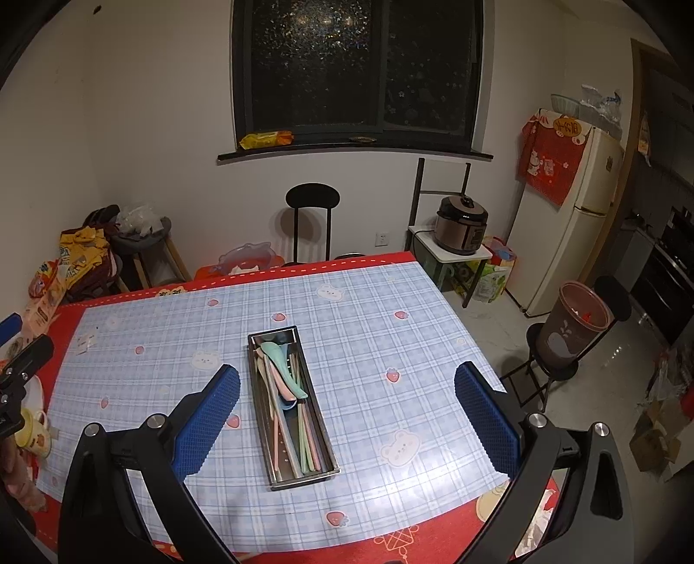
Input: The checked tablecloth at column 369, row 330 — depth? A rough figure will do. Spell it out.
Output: fifty-five centimetres
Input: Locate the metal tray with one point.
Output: column 328, row 471
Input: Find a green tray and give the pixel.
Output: green tray not found
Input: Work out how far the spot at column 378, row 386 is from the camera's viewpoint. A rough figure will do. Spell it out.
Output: forty-five centimetres
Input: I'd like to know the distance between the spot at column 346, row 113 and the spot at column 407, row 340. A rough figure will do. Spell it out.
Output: one hundred twenty-one centimetres
